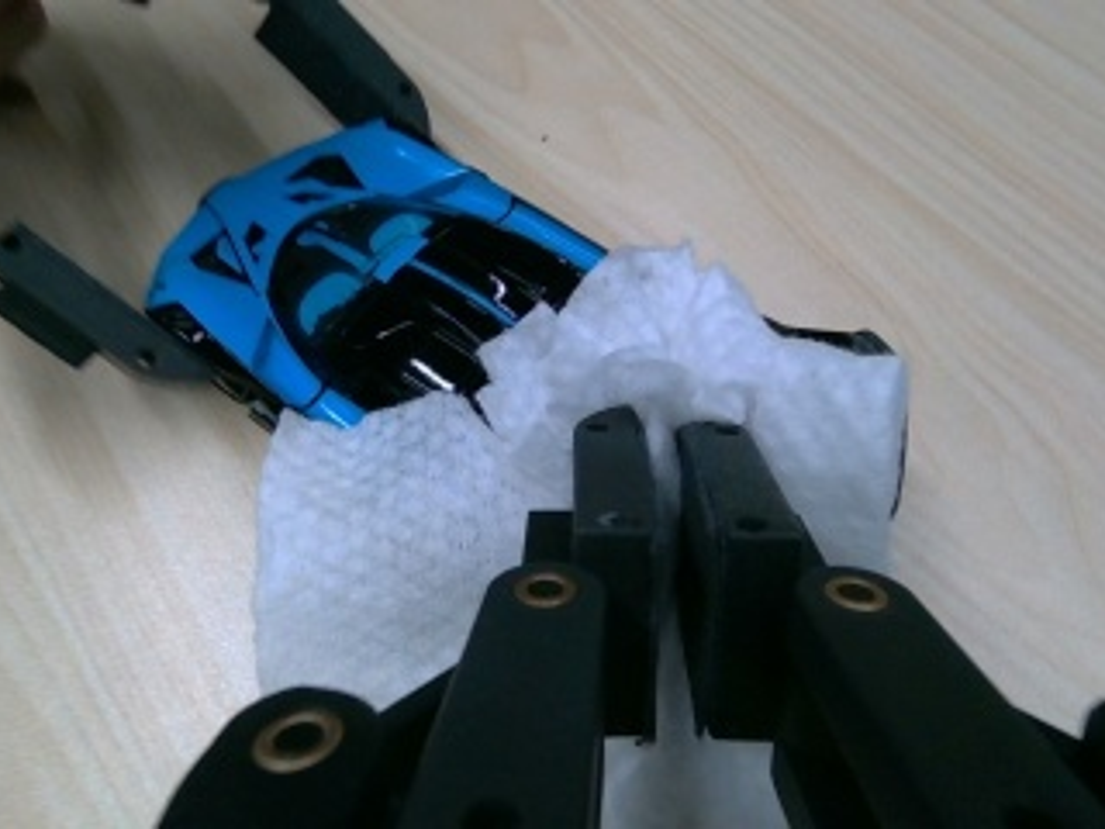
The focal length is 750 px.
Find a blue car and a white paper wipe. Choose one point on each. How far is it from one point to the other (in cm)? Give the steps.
Blue car: pixel (357, 260), depth ≈ 14.6 cm
White paper wipe: pixel (398, 495), depth ≈ 9.6 cm
Offset in the image plane ≈ 4.5 cm
Depth offset = 14.6 − 9.6 = 5.0 cm
Straight-line distance = √(offset in the image plane² + depth offset²) = √(4.5² + 5.0²) = 6.7 cm
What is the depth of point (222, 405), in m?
0.156
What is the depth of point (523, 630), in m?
0.062
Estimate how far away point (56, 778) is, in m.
0.122
